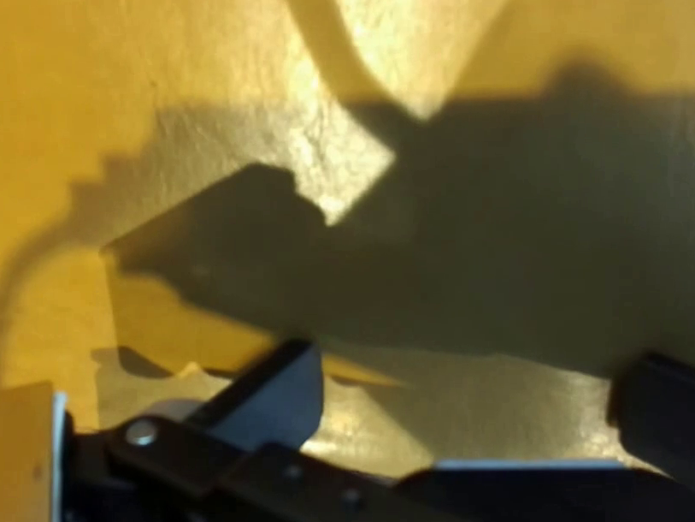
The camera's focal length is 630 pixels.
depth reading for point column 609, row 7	4.1 inches
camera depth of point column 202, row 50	4.4 inches
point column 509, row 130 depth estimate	4.4 inches
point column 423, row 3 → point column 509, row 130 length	1.0 inches
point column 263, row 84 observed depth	4.4 inches
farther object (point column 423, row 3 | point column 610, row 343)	point column 610, row 343
